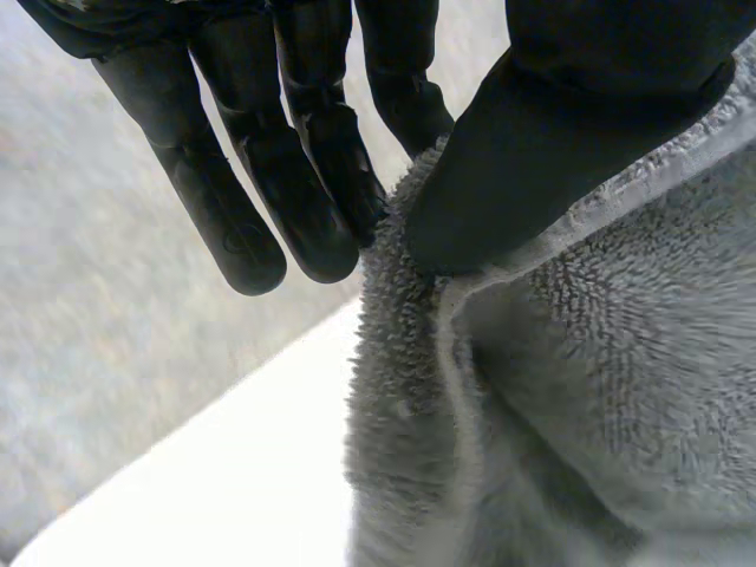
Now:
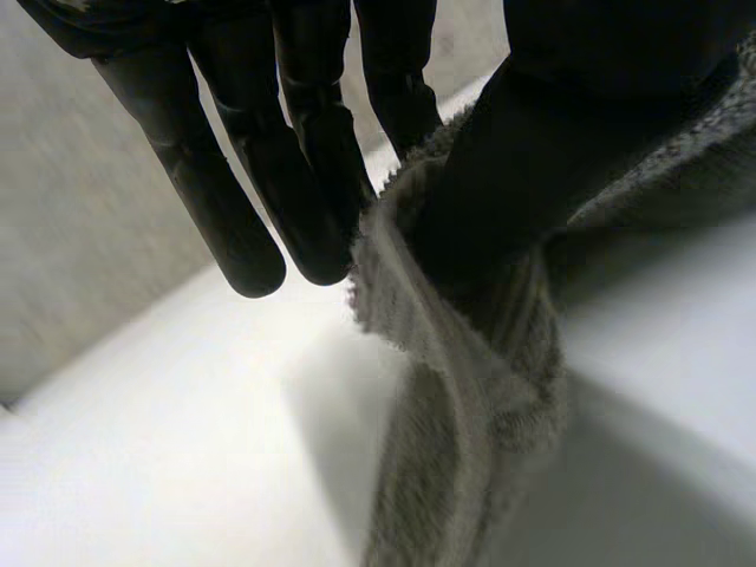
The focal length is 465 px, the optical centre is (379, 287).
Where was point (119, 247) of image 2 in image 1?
[129, 393]
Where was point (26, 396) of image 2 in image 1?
[24, 546]
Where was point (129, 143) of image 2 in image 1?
[144, 297]
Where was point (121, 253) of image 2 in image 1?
[130, 399]
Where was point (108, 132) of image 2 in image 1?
[125, 289]
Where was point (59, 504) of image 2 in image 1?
out of view
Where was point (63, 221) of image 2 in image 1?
[76, 373]
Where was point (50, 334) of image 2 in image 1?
[53, 482]
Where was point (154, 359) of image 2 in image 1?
[179, 548]
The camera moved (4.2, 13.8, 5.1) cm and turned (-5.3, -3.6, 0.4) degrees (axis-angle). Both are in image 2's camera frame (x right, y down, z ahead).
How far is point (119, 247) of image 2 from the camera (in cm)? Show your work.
Same point in image 1: (129, 393)
Lens distortion: small
With the camera's turn undone = (129, 393) rotated by (5.3, 3.6, -0.4) degrees = (170, 348)
Shift in y = 348 − 247 = 101 px
Pixels from centre = 348 − 287 = 61 px
Depth = (focal length × move down − pixels from centre × move ahead) ÷ shift = (465 × 13.8 − 61 × 5.1) ÷ 101 = (6417 − 311.1) ÷ 101 = 6105.9 ÷ 101 = 60.5 cm
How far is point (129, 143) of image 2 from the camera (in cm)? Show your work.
Same point in image 1: (144, 297)
Lens distortion: small
With the camera's turn undone = (144, 297) rotated by (5.3, 3.6, -0.4) degrees = (179, 256)
Shift in y = 256 − 143 = 113 px
Pixels from centre = 256 − 287 = -31 px
Depth = (focal length × move down − pixels from centre × move ahead) ÷ shift = (465 × 13.8 − (-31) × 5.1) ÷ 113 = (6417 − (-158.1)) ÷ 113 = 6575.1 ÷ 113 = 58.2 cm
